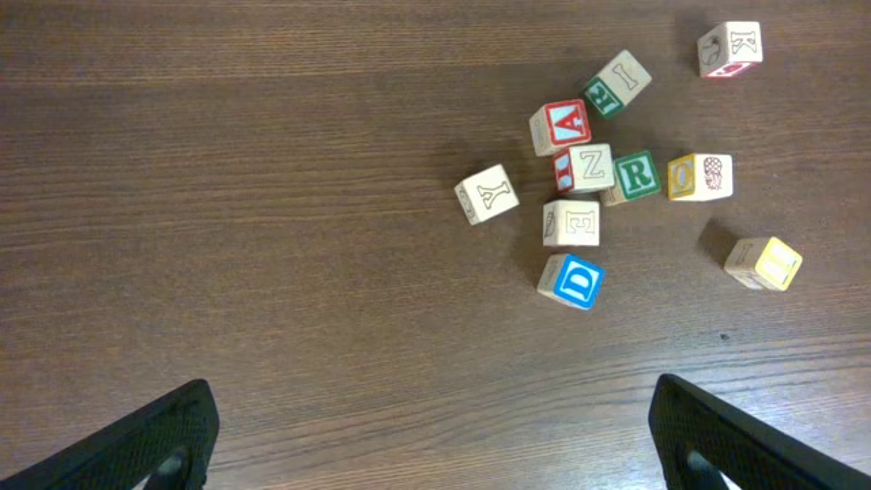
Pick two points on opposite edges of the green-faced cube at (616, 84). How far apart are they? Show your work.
Real span ≈ 2.9 cm
Opposite edges: (603, 70), (631, 100)
Span in the image = √((631 - 603)² + (100 - 70)²) = 41 px
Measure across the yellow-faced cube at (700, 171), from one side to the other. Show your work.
Real span ≈ 3.4 cm
Opposite edges: (700, 154), (700, 200)
Span in the image = 200 - 154 = 46 px
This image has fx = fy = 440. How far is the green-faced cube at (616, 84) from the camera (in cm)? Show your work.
Depth = focal length · real span / span in the image = 440 · 2.9 / 41 = 31.1 cm
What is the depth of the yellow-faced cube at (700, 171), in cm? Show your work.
Depth = focal length · real span / span in the image = 440 · 3.4 / 46 = 32.5 cm
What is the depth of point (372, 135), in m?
0.320
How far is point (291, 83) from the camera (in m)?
0.314
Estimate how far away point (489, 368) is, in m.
0.322
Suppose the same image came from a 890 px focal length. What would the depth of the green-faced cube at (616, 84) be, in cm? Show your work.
Depth = focal length · real span / span in the image = 890 · 2.9 / 41 = 63.0 cm
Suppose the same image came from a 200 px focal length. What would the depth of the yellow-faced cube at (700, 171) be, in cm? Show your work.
Depth = focal length · real span / span in the image = 200 · 3.4 / 46 = 14.8 cm
